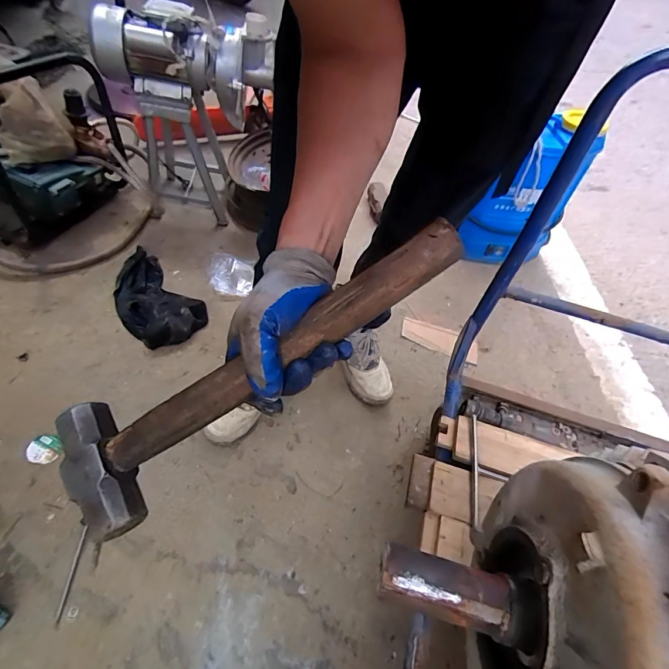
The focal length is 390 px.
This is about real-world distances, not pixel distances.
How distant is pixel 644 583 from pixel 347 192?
0.355m

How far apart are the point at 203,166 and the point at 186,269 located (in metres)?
0.292

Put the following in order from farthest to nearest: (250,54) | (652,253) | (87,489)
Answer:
(652,253)
(250,54)
(87,489)

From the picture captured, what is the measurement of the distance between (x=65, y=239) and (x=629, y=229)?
2.054 metres

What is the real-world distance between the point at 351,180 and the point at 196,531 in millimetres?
715

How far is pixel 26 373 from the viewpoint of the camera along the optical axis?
2.722 feet

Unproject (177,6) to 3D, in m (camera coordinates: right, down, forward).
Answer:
(-0.334, -0.698, 0.836)

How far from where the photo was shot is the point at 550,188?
549 millimetres

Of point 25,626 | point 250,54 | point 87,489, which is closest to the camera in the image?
point 87,489

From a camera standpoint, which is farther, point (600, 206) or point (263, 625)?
point (600, 206)

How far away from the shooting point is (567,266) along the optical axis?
1.407 metres

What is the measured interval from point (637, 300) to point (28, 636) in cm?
173.4

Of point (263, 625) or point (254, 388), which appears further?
point (263, 625)

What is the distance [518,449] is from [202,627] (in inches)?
23.64

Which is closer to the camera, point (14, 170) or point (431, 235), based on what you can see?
point (431, 235)

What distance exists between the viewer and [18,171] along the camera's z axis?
2.744ft

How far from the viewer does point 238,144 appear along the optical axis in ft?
3.992

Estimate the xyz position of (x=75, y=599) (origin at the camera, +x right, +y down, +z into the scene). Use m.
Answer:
(-0.424, 0.434, 0.643)

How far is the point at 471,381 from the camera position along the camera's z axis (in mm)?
777

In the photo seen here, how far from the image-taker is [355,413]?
991 millimetres

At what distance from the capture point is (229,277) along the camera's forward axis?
1.132 metres

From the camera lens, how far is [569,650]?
10.59 inches

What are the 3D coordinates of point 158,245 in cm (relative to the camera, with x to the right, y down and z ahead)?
(-50.8, -25.6, 113.1)
